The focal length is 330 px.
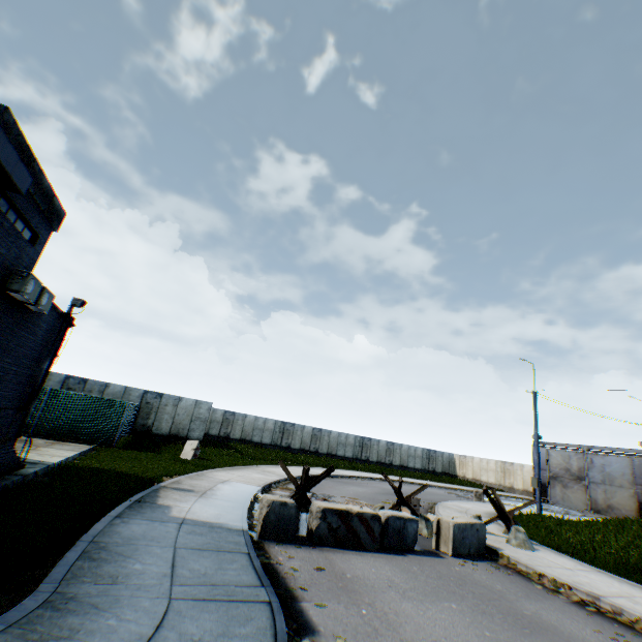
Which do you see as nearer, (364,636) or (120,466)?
(364,636)

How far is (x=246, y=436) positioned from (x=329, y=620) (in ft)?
116

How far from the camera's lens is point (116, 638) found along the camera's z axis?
336 centimetres

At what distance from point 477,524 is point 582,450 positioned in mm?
33181

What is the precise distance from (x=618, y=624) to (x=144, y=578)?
8.88m

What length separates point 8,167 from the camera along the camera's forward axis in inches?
223

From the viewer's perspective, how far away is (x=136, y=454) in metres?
16.5

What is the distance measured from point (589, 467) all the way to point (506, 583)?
114 ft

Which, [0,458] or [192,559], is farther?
[0,458]

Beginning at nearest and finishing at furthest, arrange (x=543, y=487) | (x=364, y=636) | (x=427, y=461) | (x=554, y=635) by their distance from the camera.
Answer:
(x=364, y=636) → (x=554, y=635) → (x=543, y=487) → (x=427, y=461)

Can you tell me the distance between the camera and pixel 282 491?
47.3 feet

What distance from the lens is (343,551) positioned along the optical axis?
7900 millimetres

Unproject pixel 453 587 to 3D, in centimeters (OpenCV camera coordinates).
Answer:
(278, 561, 682)

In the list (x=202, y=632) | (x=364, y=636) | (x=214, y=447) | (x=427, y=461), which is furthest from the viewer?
(x=427, y=461)

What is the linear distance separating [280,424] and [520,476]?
95.2 ft

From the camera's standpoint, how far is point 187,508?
335 inches

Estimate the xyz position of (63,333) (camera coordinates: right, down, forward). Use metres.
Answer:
(-9.42, 0.49, 12.22)

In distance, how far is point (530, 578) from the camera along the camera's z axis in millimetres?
8345

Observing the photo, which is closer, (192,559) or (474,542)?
(192,559)

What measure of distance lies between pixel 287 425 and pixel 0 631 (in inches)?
1497

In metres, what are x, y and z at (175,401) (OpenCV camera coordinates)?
(-10.90, 6.12, 24.82)

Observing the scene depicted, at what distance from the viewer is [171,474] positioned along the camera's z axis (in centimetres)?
1295

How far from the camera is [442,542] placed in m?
9.46
